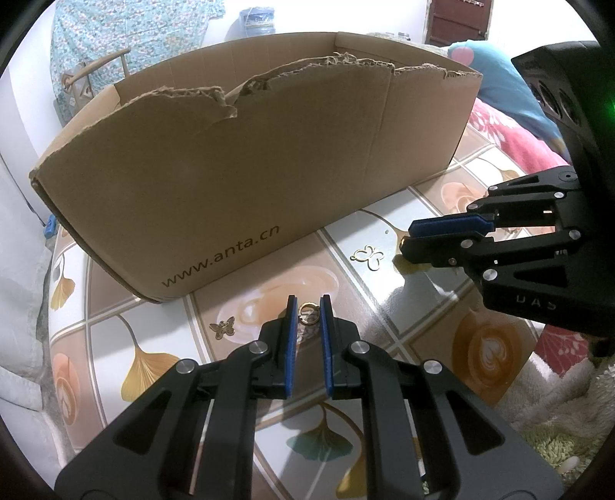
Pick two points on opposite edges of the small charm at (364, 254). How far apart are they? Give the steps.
Physical size: about 1.8 cm
Endpoints: (356, 250), (380, 262)
Apparent size = sqrt((380 - 356)^2 + (262 - 250)^2) = 27 px
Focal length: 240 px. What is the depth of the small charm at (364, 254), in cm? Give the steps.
Distance = focal length * physical size / apparent size = 240 * 1.8 / 27 = 16.0 cm
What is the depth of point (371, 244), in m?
0.156
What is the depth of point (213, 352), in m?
0.113
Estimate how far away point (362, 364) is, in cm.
7.1
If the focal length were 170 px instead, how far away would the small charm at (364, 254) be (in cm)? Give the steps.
Distance = focal length * physical size / apparent size = 170 * 1.8 / 27 = 11.3 cm
